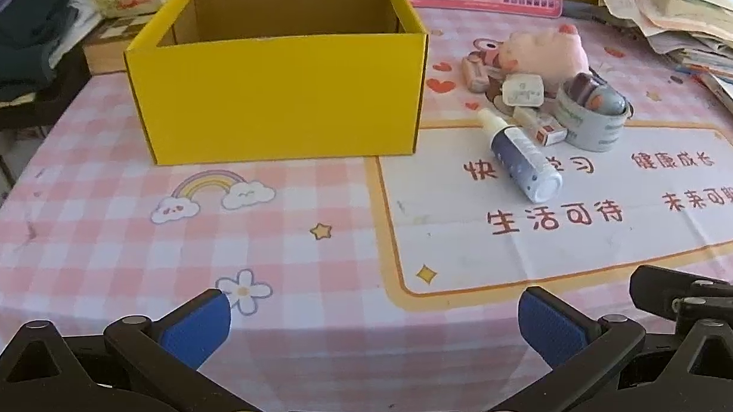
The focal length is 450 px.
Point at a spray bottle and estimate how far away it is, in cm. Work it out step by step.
Position in the image: (521, 155)
Edges: (501, 166), (533, 141)
Apparent size = sqrt((533 - 501)^2 + (166 - 141)^2) = 41 px
Actual size: about 3.6 cm
Depth = focal length * actual size / apparent size = 450 * 3.6 / 41 = 39.5 cm
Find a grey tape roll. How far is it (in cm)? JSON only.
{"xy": [593, 122], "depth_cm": 41.0}
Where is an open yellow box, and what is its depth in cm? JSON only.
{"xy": [280, 89], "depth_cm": 34.2}
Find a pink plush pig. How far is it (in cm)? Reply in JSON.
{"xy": [545, 53], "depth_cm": 47.0}
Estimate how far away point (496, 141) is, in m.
0.395
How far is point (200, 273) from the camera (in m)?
0.298
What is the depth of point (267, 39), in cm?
31.2
